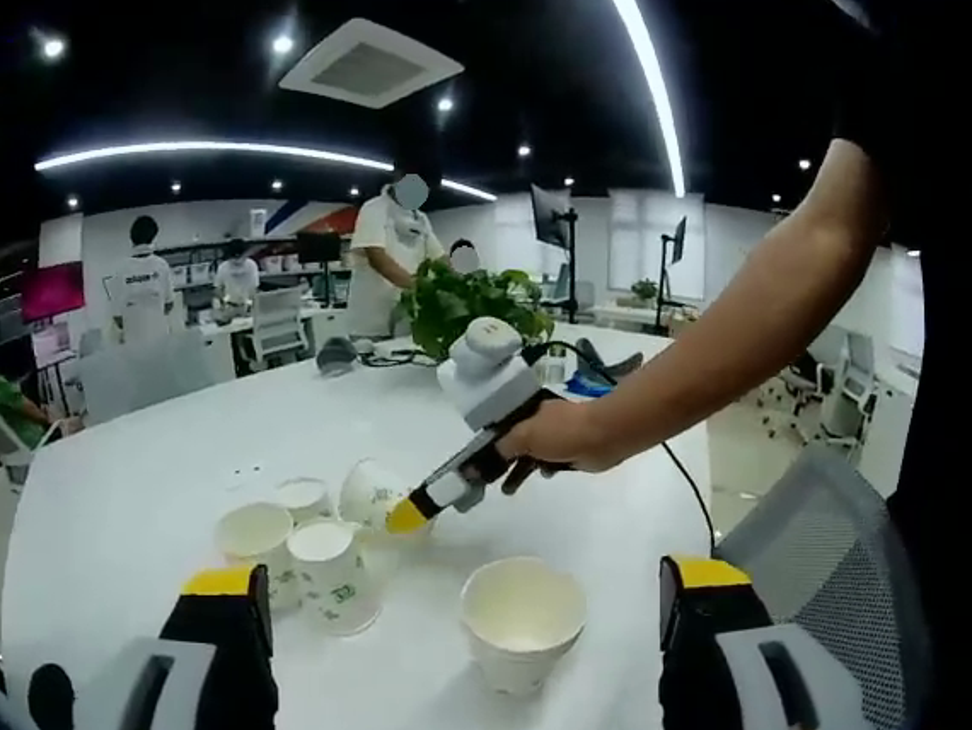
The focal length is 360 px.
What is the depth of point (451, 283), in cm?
82.5
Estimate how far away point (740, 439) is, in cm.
224.4
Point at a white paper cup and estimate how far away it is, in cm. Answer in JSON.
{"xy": [524, 611], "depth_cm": 19.7}
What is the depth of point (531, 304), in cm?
81.9
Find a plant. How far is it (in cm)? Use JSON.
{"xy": [444, 299], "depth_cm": 76.5}
